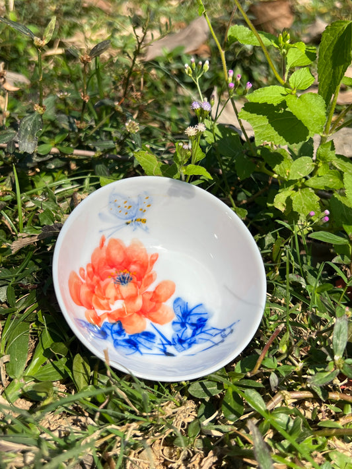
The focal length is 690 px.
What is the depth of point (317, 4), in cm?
53.5
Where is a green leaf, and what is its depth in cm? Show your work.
Location: (274, 124)
Endpoints: (241, 110), (308, 138)
Span in the image = √((308 - 241)² + (138 - 110)²) = 73 px
Real span ≈ 3.5 cm
Depth = focal length · real span / span in the image = 690 · 3.5 / 73 = 33.1 cm
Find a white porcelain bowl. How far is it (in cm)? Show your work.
Location: (160, 279)
Endpoints: (67, 219), (251, 338)
Span in the image = √((251 - 67)² + (338 - 219)²) = 219 px
Real span ≈ 10.9 cm
Depth = focal length · real span / span in the image = 690 · 10.9 / 219 = 34.3 cm
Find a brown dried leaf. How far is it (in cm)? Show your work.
Location: (180, 39)
Endpoints: (144, 57), (208, 28)
Span in the image = √((208 - 144)² + (57 - 28)²) = 70 px
Real span ≈ 4.8 cm
Depth = focal length · real span / span in the image = 690 · 4.8 / 70 = 47.3 cm
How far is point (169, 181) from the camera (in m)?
0.347
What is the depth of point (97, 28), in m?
0.477
